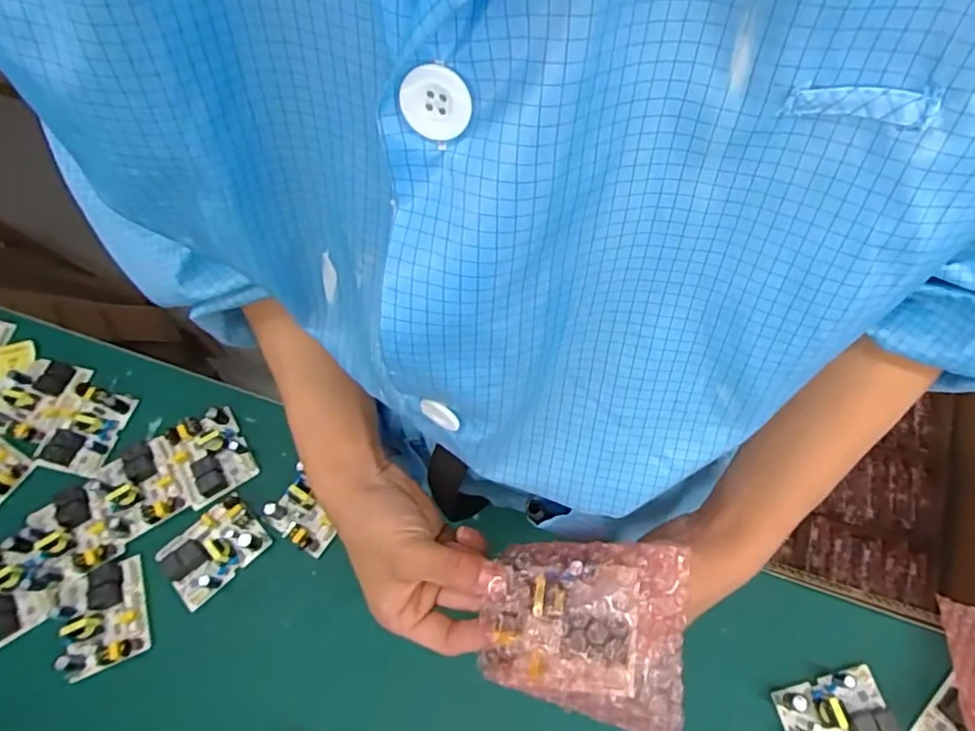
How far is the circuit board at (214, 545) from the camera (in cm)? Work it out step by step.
Endpoints: (172, 586), (255, 514)
Real span ≈ 9.4 cm
Apparent span = sqrt((255 - 172)^2 + (586 - 514)^2) = 110 px
Focal length ≈ 600 px
Depth = focal length * real span / apparent span = 600 * 9.4 / 110 = 51.3 cm
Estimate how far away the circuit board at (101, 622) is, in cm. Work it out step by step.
Endpoints: (139, 556), (68, 682)
Real span ≈ 11.9 cm
Apparent span = sqrt((139 - 68)^2 + (682 - 556)^2) = 145 px
Depth = focal length * real span / apparent span = 600 * 11.9 / 145 = 49.2 cm
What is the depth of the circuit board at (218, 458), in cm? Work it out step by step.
Endpoints: (187, 417), (223, 494)
Real span ≈ 7.8 cm
Apparent span = sqrt((223 - 187)^2 + (494 - 417)^2) = 85 px
Depth = focal length * real span / apparent span = 600 * 7.8 / 85 = 55.1 cm
